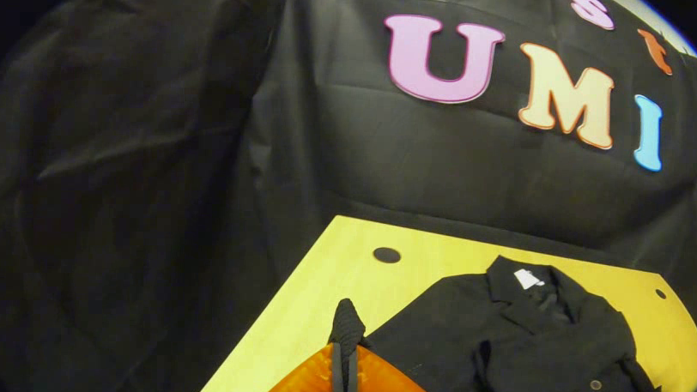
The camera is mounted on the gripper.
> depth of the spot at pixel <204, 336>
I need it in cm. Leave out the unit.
47.2
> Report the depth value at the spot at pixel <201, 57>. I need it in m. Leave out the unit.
0.401
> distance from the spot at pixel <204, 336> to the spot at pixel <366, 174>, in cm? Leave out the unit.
63.5
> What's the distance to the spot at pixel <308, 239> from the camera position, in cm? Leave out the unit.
88.4
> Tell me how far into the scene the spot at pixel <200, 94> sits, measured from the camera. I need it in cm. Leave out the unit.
43.7
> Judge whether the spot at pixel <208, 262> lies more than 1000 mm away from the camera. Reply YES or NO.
NO.
